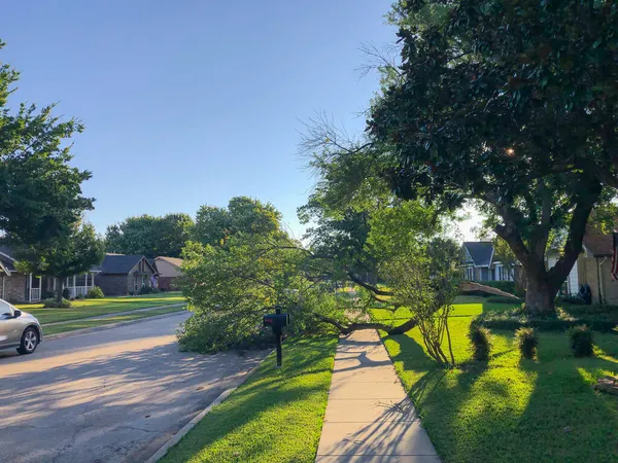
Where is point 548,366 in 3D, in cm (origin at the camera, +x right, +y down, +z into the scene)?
(416, 235, 866)

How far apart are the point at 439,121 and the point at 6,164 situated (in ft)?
65.7

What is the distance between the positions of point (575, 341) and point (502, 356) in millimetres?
1366

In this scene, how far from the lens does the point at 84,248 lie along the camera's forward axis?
3516 cm

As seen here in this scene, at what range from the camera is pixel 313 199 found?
16109 mm

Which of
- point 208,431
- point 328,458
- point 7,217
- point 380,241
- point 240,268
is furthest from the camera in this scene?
point 7,217

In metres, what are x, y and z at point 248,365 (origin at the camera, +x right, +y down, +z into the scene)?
(-1.37, 3.06, 11.37)

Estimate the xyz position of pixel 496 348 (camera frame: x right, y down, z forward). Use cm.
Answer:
(422, 262, 1118)

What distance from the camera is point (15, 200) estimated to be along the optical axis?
65.3ft

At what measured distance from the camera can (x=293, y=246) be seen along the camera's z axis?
13.8 m

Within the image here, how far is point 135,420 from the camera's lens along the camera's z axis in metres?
6.99

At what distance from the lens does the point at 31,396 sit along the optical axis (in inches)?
332

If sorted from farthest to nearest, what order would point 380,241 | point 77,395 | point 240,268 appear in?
1. point 240,268
2. point 380,241
3. point 77,395

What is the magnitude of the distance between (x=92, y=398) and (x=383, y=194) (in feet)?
29.9

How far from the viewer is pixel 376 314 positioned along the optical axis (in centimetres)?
2412

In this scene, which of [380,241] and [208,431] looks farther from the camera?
[380,241]

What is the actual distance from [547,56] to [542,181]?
950cm

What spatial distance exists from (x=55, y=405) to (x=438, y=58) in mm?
7953

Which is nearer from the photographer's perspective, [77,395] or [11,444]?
[11,444]

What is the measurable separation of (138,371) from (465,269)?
23.4 feet

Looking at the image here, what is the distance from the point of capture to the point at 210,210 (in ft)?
234

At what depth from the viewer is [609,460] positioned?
181 inches

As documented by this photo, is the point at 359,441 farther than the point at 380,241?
No
